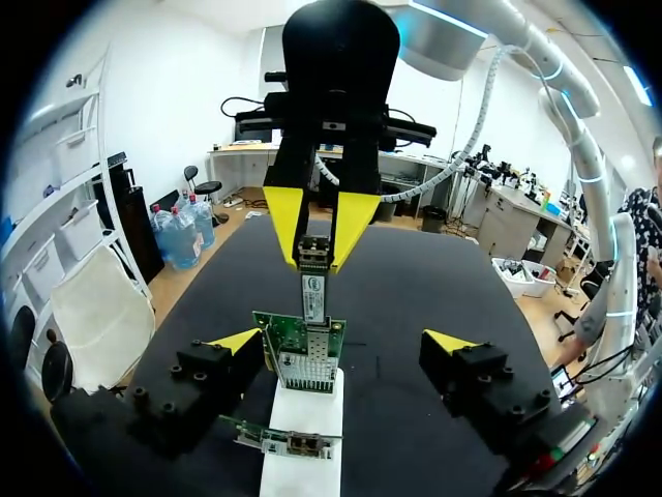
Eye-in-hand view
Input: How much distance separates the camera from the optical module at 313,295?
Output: Approximately 0.124 meters.
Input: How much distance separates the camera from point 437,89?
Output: Approximately 2.033 meters.
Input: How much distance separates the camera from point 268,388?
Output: Approximately 0.218 meters.
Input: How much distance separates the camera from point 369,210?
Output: Approximately 0.126 meters.
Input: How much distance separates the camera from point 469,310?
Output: Approximately 0.354 meters.
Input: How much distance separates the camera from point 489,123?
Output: Approximately 2.026 meters.
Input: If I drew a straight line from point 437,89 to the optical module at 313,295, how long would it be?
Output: Approximately 3.144 meters.
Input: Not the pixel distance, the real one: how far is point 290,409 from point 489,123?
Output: Approximately 3.355 meters.
